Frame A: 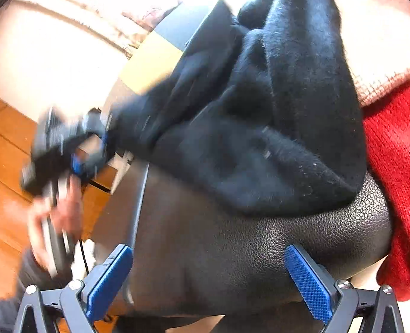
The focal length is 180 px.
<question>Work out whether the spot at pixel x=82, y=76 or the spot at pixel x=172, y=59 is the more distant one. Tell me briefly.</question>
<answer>Probably the spot at pixel x=82, y=76.</answer>
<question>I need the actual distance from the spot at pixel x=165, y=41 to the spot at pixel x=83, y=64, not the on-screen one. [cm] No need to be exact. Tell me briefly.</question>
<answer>Roughly 76 cm in a straight line.</answer>
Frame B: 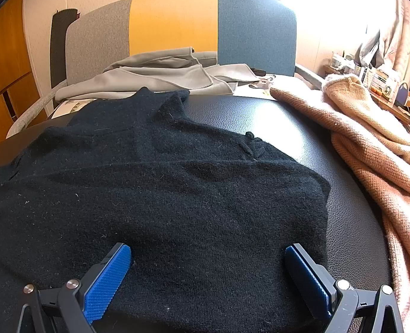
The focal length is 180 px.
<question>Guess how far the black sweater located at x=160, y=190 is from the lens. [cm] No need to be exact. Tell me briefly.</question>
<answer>About 14 cm from the camera.</answer>
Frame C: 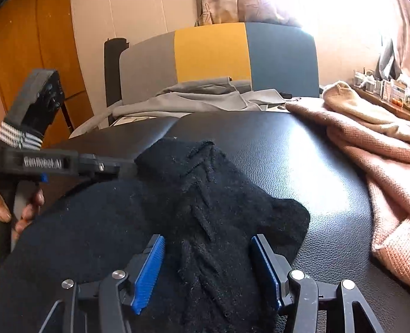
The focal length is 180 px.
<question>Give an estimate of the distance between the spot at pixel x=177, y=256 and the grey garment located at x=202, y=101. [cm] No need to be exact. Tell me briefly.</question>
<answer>Roughly 76 cm in a straight line.</answer>
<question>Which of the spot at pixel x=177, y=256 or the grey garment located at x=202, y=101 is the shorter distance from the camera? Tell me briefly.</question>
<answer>The spot at pixel x=177, y=256 is closest.</answer>
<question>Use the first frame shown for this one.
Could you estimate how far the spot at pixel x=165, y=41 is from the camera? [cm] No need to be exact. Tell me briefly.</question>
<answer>It's roughly 87 cm from the lens.</answer>
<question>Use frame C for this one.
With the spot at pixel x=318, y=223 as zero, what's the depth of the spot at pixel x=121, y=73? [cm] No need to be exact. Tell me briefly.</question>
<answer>Close to 82 cm.</answer>
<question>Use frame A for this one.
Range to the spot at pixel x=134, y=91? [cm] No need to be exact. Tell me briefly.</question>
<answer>103 cm or so.</answer>
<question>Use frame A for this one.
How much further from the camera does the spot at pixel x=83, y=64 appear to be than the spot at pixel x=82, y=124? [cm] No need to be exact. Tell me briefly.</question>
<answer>Looks like 92 cm.</answer>
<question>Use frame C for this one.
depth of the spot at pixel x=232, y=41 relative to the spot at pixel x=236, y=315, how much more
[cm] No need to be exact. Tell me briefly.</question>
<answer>The gap is 72 cm.</answer>
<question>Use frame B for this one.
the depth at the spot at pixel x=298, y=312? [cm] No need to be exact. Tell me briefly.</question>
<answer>7 cm.</answer>
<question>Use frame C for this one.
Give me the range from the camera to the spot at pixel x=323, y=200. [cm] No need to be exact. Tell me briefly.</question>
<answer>The depth is 17 cm.</answer>
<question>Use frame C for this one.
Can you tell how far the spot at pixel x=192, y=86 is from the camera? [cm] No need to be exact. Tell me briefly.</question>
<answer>Estimated at 83 cm.</answer>
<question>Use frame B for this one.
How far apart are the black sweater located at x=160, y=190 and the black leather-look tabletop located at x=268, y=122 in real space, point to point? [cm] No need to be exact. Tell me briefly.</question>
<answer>Best guess: 18 cm.</answer>
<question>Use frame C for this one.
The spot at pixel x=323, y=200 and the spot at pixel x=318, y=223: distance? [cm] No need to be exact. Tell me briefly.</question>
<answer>My estimate is 4 cm.</answer>
